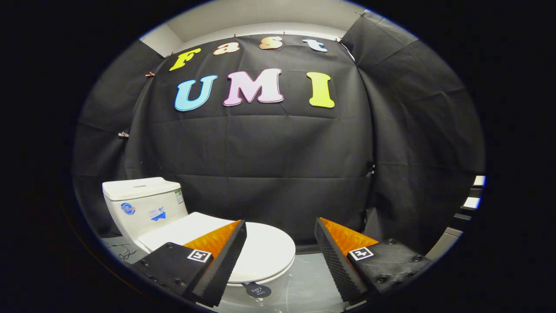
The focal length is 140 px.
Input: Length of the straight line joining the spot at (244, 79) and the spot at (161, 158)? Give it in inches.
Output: Around 32.2in, point to point.
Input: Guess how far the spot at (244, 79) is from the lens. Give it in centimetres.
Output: The camera is 75.7cm from the spot at (244, 79).
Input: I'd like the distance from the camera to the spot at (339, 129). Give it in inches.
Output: Depth: 31.0in.
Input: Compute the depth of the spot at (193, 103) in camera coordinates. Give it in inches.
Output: Close to 29.0in.
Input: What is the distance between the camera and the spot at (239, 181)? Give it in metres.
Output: 0.747m or so.
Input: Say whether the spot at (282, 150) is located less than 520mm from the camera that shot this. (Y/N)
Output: N.
